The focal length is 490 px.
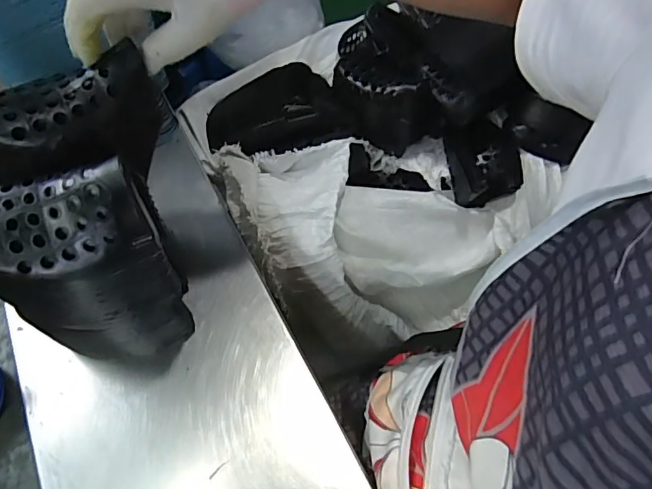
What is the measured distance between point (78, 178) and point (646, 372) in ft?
0.971

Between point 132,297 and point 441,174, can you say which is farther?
point 441,174

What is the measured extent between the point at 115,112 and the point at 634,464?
326mm

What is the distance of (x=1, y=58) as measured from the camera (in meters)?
0.461

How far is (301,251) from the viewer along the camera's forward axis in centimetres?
63.0

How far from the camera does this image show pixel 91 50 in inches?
12.04

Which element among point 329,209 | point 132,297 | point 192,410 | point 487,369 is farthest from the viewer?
point 329,209

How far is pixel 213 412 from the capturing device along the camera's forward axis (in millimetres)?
414

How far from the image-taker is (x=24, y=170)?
306 mm

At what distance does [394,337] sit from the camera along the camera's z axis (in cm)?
69.0

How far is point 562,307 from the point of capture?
0.685ft

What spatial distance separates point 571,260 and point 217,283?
339 millimetres

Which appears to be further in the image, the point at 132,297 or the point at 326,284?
the point at 326,284

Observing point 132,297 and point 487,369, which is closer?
point 487,369

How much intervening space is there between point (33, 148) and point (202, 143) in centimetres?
41.7

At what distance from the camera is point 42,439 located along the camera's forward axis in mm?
398

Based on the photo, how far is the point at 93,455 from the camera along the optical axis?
391 mm

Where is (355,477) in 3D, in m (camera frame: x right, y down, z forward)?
(0.023, 0.183, 0.393)

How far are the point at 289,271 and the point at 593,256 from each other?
48.1 cm

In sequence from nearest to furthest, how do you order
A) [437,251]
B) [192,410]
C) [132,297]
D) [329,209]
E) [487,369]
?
[487,369] < [132,297] < [192,410] < [329,209] < [437,251]

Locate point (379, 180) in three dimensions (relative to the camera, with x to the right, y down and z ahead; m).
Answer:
(0.079, -0.096, 0.753)

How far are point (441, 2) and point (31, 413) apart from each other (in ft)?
1.559

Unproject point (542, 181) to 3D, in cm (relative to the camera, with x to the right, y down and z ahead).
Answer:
(28.8, -8.5, 69.0)
